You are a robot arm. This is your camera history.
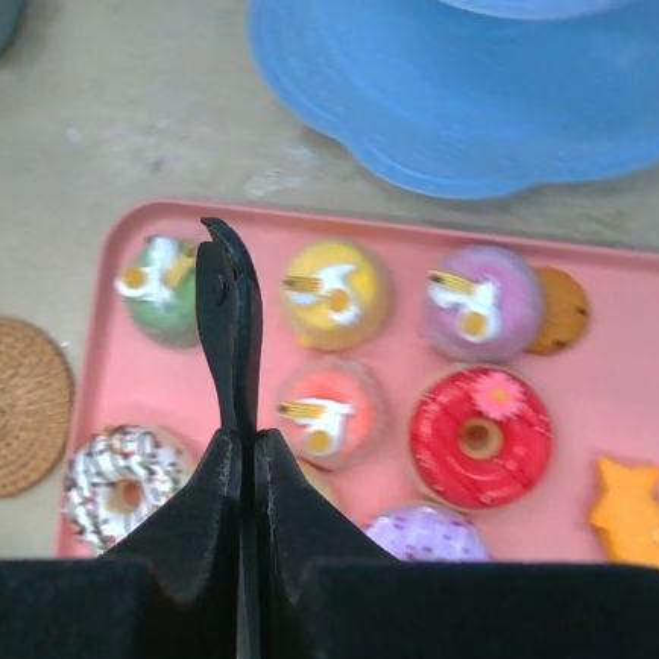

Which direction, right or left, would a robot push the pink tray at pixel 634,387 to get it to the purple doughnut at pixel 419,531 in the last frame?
left
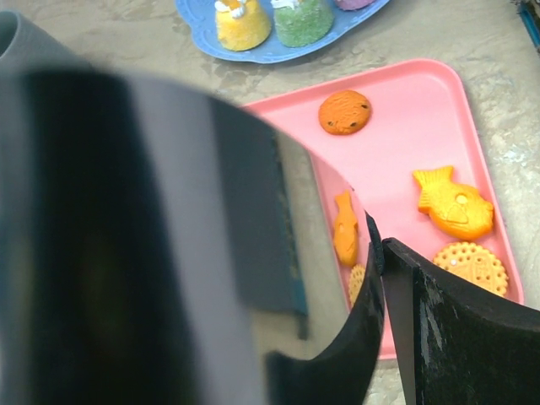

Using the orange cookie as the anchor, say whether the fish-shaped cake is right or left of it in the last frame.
right
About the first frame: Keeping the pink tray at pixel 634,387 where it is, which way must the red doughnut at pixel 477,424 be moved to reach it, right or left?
right
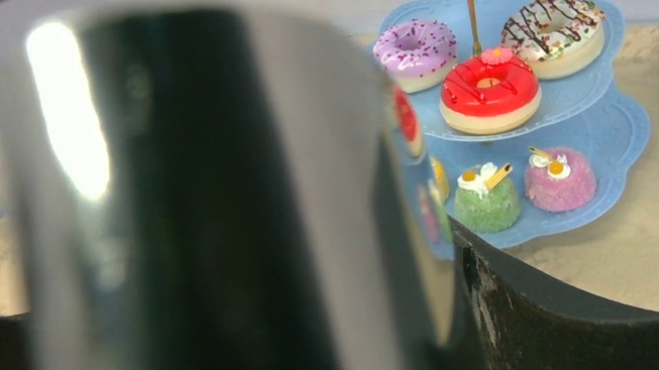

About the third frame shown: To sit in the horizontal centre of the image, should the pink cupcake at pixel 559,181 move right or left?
left
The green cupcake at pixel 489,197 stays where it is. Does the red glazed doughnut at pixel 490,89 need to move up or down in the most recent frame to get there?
down
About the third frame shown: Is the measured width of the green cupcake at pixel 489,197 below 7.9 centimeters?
yep
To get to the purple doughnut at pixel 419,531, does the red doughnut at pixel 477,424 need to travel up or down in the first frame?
down
